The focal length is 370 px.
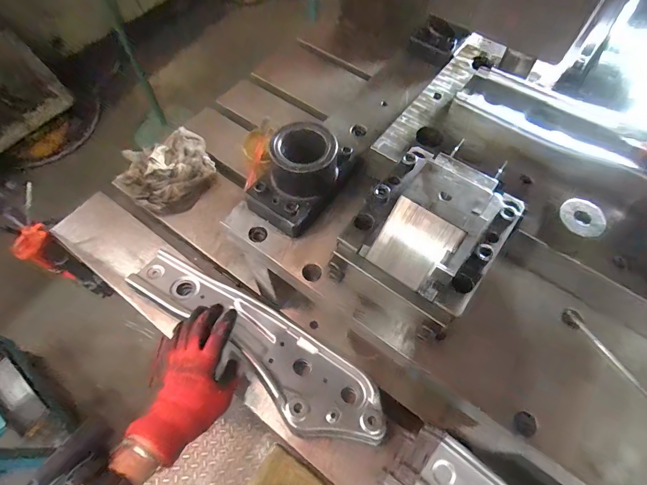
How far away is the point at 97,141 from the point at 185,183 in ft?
6.836

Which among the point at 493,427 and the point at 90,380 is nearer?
the point at 493,427

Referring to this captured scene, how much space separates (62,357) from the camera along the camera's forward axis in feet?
4.999

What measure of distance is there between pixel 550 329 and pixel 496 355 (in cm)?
6.2

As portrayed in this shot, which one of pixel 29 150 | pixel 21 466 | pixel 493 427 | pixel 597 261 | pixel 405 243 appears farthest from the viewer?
pixel 29 150

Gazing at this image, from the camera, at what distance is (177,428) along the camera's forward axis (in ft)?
1.373

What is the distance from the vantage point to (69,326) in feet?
5.006

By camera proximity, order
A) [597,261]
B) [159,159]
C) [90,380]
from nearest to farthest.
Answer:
[597,261] < [159,159] < [90,380]

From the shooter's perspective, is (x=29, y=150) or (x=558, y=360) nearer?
(x=558, y=360)

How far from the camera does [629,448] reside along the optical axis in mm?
327

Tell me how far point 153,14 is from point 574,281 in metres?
2.788

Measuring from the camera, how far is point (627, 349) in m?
0.364

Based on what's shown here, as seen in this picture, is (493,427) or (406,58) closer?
(493,427)

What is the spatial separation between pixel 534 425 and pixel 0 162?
252.9 centimetres

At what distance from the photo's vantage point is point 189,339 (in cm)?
47.6

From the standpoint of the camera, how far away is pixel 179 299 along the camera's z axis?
595mm

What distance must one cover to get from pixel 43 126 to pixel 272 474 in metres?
2.358

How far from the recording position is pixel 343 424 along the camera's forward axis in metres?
0.486

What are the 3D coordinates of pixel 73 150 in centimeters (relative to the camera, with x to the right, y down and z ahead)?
(-151.2, -55.6, 223.9)

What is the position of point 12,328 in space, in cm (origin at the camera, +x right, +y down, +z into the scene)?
(-136.4, 37.7, 162.5)

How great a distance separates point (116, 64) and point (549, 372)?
2.750m

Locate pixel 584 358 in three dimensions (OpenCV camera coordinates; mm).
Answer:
(254, 113, 362)

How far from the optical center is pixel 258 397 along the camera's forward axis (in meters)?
0.551
